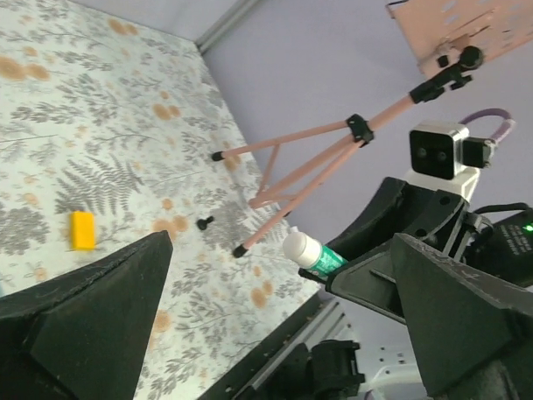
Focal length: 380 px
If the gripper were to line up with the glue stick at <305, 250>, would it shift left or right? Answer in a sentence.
In the photo, the glue stick at <305, 250> is found to the right of the gripper.

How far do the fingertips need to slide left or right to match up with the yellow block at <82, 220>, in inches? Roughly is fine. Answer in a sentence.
To line the gripper up with the yellow block at <82, 220>, it needs to move 10 inches left.

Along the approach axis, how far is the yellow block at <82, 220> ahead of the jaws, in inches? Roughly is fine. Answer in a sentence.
Only counting the approach direction, the yellow block at <82, 220> is forward of the fingertip plane by 8 inches.

